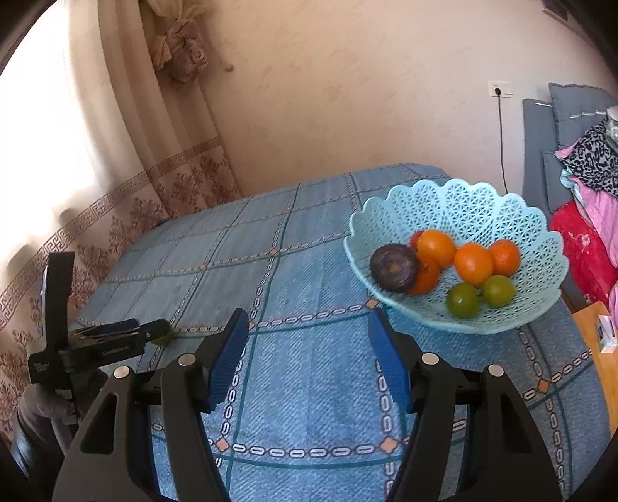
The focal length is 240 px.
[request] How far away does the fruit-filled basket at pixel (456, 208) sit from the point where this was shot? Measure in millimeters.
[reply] 247 mm from the camera.
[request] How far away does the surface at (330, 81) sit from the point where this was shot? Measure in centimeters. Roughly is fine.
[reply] It's roughly 88 cm from the lens.
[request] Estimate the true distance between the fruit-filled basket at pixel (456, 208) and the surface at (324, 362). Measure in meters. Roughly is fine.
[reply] approx 0.23 m
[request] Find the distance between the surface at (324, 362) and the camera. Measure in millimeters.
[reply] 180 mm, roughly.
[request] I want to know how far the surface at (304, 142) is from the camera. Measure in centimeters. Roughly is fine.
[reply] It's 107 cm away.
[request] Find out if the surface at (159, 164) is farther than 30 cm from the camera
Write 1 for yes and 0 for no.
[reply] 1
